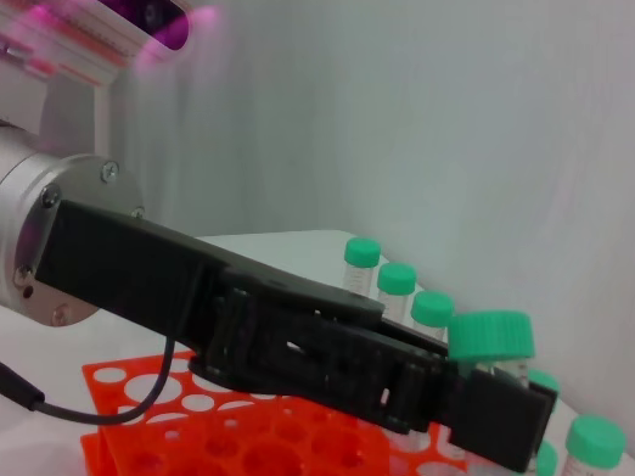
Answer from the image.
What's the camera's distance to the rack at x=263, y=463 in mm? Tell me briefly.

Close to 357 millimeters.

how about point x=464, y=108, is it farther than 1000 millimeters from the camera
Answer yes or no.

No.

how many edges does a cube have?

a cube has 12 edges.

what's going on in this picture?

a black robot gripper is holding a green-capped tube above a red rack with holes, with more capped tubes standing behind it on a white surface.

distance camera point x=271, y=166
Give it in mm. Tell me briefly.

902 millimeters from the camera.

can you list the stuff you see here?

a black gripper, a silver metal robot part, a black cable, clear tubes with green caps, red racks with holes, a white surface and a pale grey wall.

Does the camera see point x=84, y=447 at a greater distance than point x=391, y=77? Answer yes or no.

No.

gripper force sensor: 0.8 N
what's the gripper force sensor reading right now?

0.8 N

